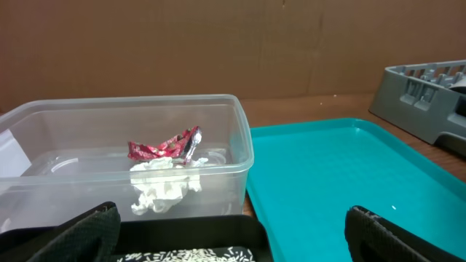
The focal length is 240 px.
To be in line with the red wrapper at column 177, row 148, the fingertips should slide 7.7 cm left.
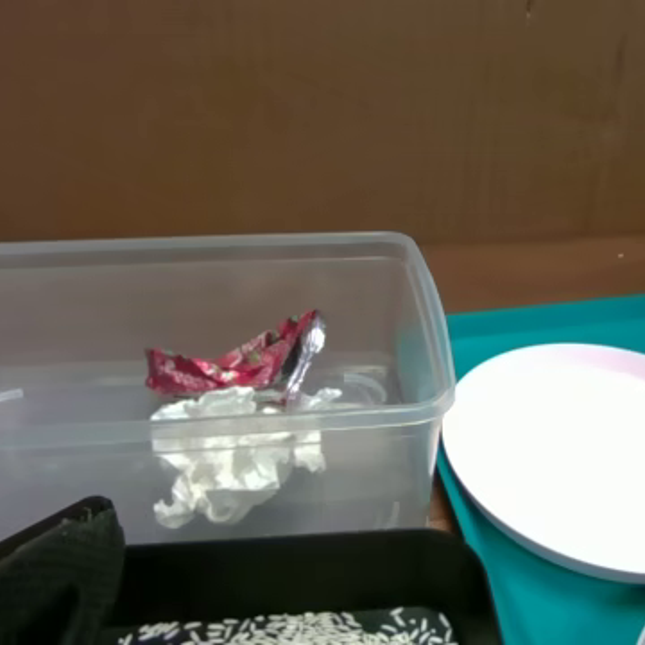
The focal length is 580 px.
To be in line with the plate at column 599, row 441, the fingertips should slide 11.7 cm right.
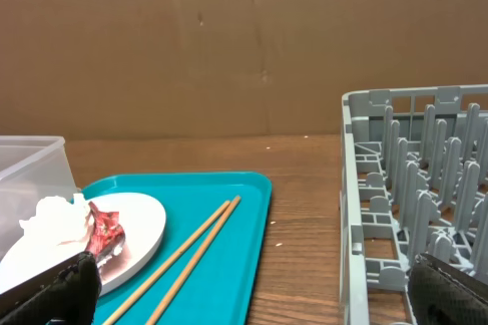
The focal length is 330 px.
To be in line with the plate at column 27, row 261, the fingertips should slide 26.5 cm left.
